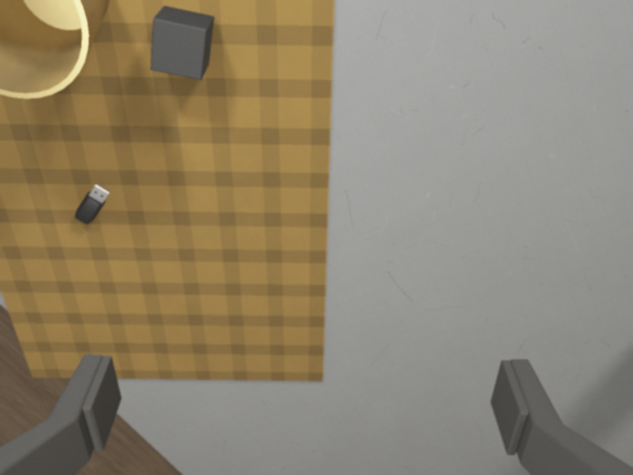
<question>What's the range from the camera to the USB stick seen at (92, 204)?</question>
<answer>~47.2 centimetres</answer>
<question>Guess how far the cube seen at (181, 43) is from the lens.</question>
<answer>~37.6 centimetres</answer>
<question>Between the cup seen at (45, 44) and point (95, 364), which is nearer the lens?</question>
<answer>point (95, 364)</answer>
<question>Do you think point (372, 56) or point (259, 444) is closer to the camera?</question>
<answer>point (372, 56)</answer>
<question>Find the depth of point (297, 213).</question>
<answer>~48.7 centimetres</answer>
<question>Please estimate how far the USB stick seen at (92, 204) lies from the cup seen at (45, 44).</question>
<answer>~13.2 centimetres</answer>
<question>Range to point (460, 52)?</question>
<answer>~41.4 centimetres</answer>
<question>Check which of point (210, 324) and point (362, 144) is farther from the camera.</question>
<answer>point (210, 324)</answer>
